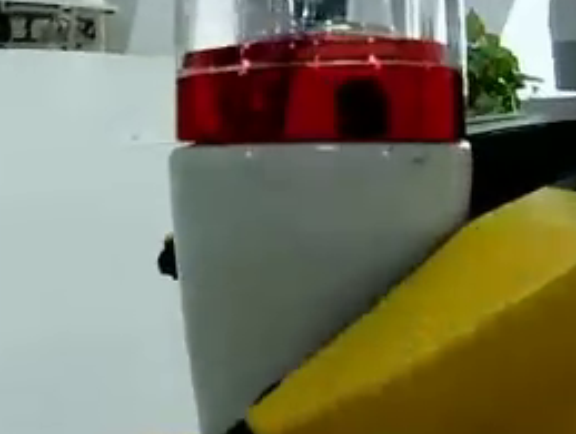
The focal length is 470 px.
- the surface at (61, 401) distance to camera: 24.4 centimeters.
- the surface at (368, 272) depth: 5.3 centimeters.
- the surface at (54, 383) depth estimate: 25.3 centimeters.
- the surface at (539, 14) depth estimate: 215.4 centimeters.
- the surface at (81, 346) observed depth: 28.8 centimeters.
- the surface at (14, 21) camera depth: 301.2 centimeters.
- estimated depth of the surface at (159, 130): 68.2 centimeters.
